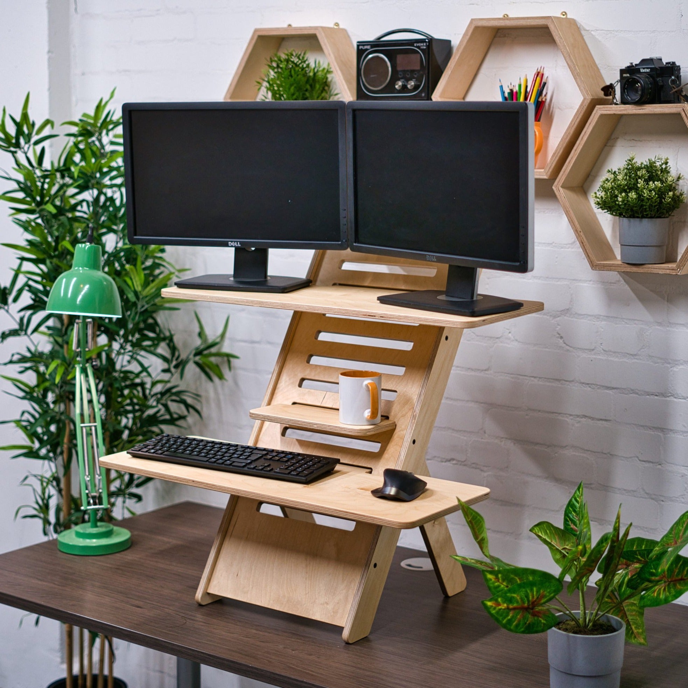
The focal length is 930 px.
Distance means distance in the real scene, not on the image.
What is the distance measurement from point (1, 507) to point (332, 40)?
193 centimetres

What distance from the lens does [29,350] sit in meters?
2.73

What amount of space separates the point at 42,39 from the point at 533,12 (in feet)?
5.17

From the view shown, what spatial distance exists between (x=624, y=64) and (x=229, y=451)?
1.20 metres

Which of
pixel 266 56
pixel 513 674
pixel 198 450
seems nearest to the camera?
pixel 513 674

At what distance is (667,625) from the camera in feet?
6.34

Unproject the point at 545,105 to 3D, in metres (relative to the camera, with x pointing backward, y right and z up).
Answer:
(-2.16, 0.46, 0.55)

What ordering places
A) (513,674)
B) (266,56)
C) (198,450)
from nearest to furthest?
(513,674) < (198,450) < (266,56)

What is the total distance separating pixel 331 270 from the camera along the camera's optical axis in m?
2.22

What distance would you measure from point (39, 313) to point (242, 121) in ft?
4.11

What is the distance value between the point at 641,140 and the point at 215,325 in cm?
136

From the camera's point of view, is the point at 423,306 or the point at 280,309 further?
the point at 280,309

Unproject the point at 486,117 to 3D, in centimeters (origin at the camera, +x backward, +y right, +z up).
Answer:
(-173, 26, 42)

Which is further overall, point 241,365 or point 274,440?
point 241,365

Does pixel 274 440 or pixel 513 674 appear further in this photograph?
pixel 274 440

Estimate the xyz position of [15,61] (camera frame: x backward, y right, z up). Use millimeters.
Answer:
(-2961, -1041, 896)

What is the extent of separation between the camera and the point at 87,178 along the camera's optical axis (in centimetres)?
261

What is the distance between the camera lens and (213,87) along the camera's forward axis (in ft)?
8.85

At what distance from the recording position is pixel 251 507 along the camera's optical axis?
80.4 inches

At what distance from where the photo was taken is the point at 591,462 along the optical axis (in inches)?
86.2

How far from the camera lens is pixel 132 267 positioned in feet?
8.45

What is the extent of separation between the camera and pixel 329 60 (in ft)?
7.75

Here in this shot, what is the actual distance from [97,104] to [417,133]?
136 cm
